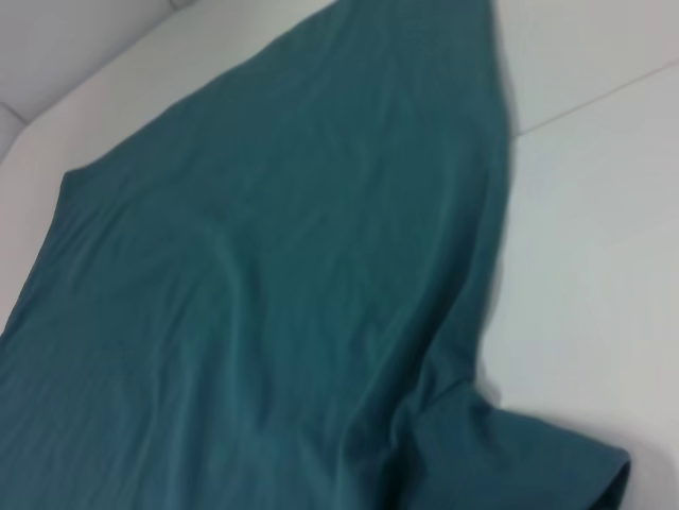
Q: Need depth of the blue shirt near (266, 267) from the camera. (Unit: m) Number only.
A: 0.420
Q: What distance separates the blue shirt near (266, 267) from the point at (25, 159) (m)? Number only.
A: 0.738
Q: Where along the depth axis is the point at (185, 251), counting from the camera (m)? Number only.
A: 0.502
